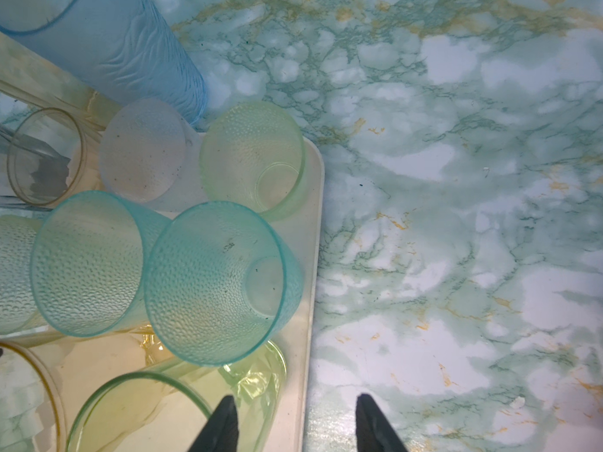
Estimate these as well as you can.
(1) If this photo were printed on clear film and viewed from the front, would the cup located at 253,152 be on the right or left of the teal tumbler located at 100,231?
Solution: Right
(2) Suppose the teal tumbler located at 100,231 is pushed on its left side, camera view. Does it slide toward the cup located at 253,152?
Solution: Yes
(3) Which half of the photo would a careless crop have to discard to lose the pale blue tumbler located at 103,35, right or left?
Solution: Left
